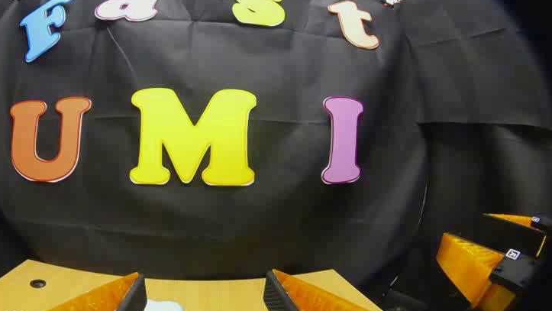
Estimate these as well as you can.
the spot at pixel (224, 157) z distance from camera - 25 inches
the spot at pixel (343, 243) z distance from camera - 30 inches
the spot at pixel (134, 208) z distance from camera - 22 inches
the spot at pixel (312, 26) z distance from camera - 29 inches
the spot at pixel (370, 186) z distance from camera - 31 inches
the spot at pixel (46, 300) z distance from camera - 12 inches
